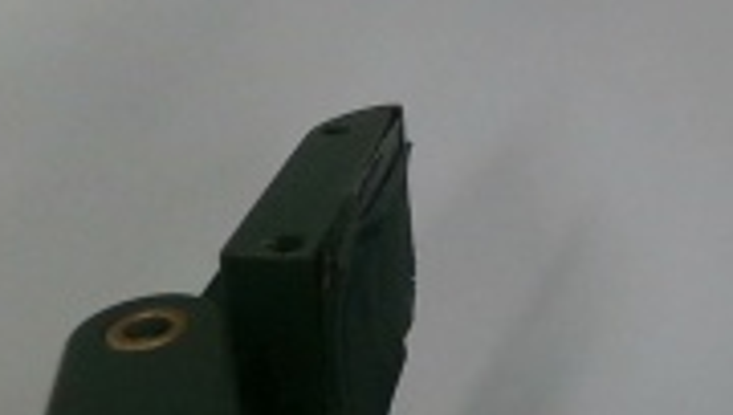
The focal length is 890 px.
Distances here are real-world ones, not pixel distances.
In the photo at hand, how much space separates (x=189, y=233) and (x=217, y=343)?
0.328 ft

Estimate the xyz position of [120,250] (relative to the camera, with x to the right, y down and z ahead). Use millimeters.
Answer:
(-43, 8, 174)

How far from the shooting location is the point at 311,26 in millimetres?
191

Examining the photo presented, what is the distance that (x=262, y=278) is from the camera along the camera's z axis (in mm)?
80

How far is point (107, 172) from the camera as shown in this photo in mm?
180

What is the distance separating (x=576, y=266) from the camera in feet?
0.553

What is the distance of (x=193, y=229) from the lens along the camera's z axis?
0.574 ft

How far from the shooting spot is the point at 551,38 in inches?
7.42

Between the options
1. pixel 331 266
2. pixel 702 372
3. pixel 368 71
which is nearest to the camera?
pixel 331 266

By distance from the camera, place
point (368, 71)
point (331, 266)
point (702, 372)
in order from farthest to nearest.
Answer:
point (368, 71) > point (702, 372) > point (331, 266)

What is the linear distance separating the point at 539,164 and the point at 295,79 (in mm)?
53

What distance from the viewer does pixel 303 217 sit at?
8.6 centimetres

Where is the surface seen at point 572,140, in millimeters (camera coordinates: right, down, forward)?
(42, -14, 179)

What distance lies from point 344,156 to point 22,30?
11.8 centimetres

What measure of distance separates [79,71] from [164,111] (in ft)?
0.063

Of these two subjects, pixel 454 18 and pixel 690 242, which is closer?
pixel 690 242

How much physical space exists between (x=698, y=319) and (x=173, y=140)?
0.352 ft

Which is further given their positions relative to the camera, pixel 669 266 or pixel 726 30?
pixel 726 30

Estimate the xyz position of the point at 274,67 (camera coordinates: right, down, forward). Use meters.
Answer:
(-0.018, -0.029, 0.188)

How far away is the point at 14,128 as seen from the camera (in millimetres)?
184

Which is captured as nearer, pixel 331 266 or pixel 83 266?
pixel 331 266

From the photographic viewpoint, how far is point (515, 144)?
17.9cm

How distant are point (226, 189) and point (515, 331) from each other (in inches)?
2.41
